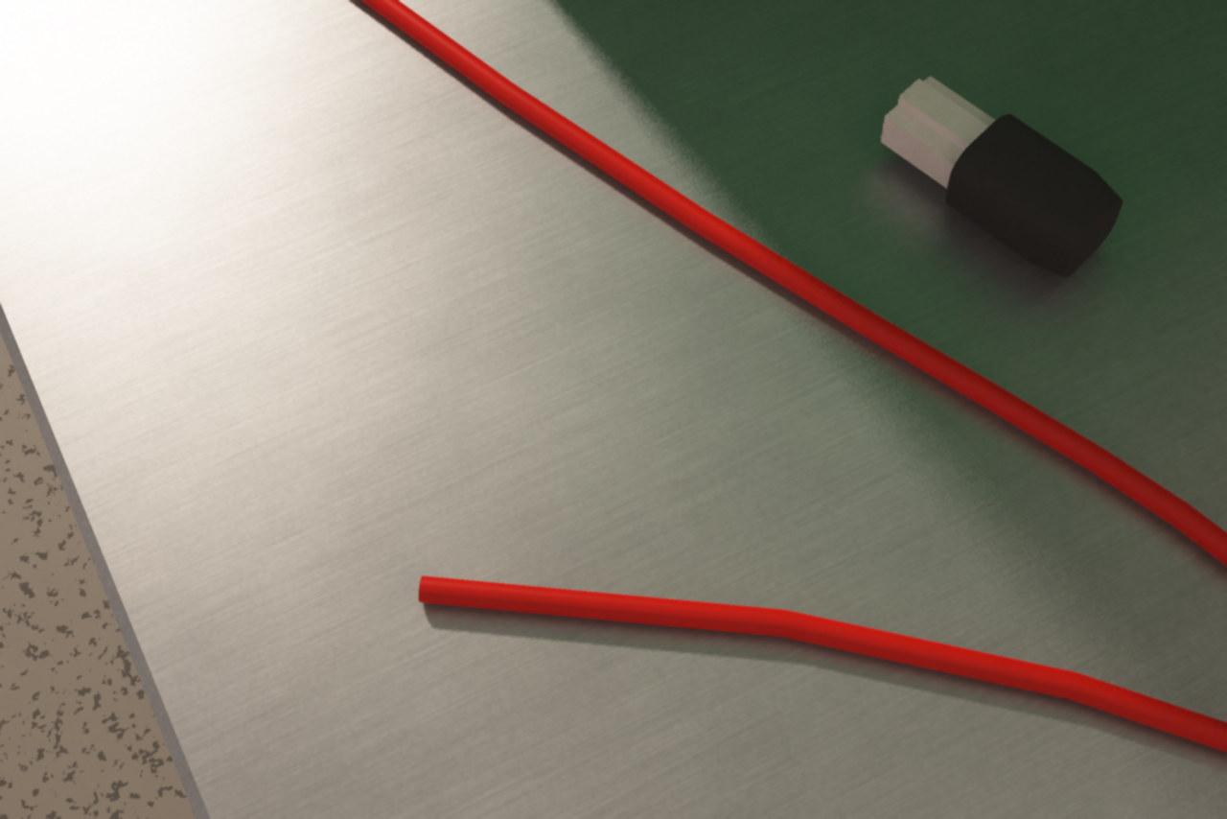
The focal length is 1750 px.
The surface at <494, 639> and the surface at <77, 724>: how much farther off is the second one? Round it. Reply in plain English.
From the camera, the surface at <77, 724> is more distant than the surface at <494, 639> by 0.82 metres.
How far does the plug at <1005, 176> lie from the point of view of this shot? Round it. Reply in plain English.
Judging by eye, the plug at <1005, 176> is 0.27 metres from the camera.
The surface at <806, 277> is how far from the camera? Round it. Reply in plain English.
The range from the camera to the surface at <806, 277> is 0.28 metres.
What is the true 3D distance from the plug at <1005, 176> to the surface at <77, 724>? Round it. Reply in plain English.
distance from the plug at <1005, 176> to the surface at <77, 724> is roughly 0.92 metres
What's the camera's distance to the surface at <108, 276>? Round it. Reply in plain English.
The camera depth at the surface at <108, 276> is 0.29 metres.
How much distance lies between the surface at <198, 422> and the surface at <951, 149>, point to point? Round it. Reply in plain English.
The surface at <198, 422> and the surface at <951, 149> are 0.13 metres apart.
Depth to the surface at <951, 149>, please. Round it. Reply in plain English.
The distance between the lens and the surface at <951, 149> is 0.28 metres.
